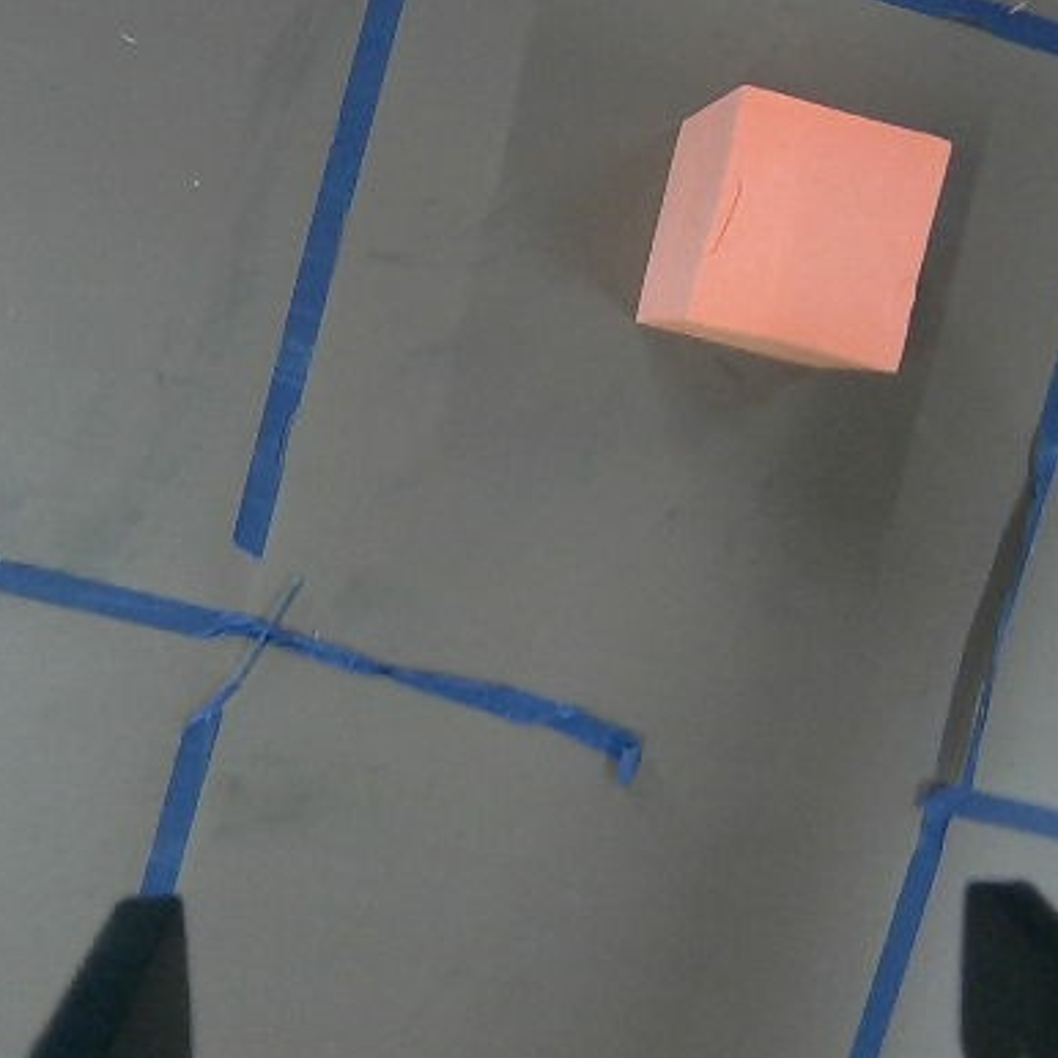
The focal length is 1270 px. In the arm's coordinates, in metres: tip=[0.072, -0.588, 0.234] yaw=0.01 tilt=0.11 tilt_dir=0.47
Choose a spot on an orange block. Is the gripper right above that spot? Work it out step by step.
Orange block: at (798, 209)
Going straight down, the gripper lands at: (440, 611)
Offset right in the image ≈ 0.091 m
Offset up in the image ≈ 0.113 m
Image right, in the arm's axes = (cos(yaw), sin(yaw)) = (cos(0.01), sin(0.01)) = (1.000, 0.010)
Image up, in the arm's axes = (-sin(yaw), cos(yaw)) = (-0.010, 1.000)
Move = offset right × image right + offset up × image up = 0.091 × (1.000, 0.010) + 0.113 × (-0.010, 1.000) = (0.090, 0.114) m
New position = tip + move = (0.072, -0.588) + (0.090, 0.114) = (0.162, -0.474) m
Distance to move = √(0.090² + 0.114²) = 0.145 m
Lined up (within 0.02 m)? 0.145 ≥ 0.02, so no
